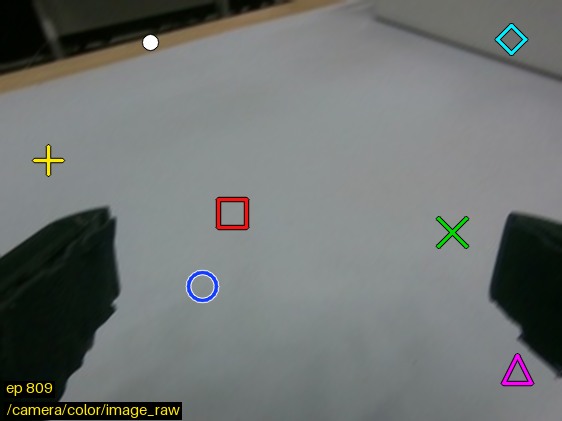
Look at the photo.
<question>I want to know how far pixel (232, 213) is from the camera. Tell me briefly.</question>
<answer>0.231 meters, roughly.</answer>
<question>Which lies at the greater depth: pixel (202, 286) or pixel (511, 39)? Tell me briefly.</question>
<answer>That would be pixel (511, 39).</answer>
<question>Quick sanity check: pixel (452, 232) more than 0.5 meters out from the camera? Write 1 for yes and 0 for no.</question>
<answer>0</answer>
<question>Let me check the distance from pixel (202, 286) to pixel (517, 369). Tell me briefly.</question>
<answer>About 0.148 meters, straight-line.</answer>
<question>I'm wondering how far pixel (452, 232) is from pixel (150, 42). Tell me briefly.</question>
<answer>Around 0.422 meters.</answer>
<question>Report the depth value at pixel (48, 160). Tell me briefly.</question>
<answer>That's 0.268 meters.</answer>
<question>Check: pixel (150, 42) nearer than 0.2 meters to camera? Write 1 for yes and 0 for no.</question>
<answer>0</answer>
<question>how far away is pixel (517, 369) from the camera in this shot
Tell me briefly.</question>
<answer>It's roughly 0.167 meters from the lens.</answer>
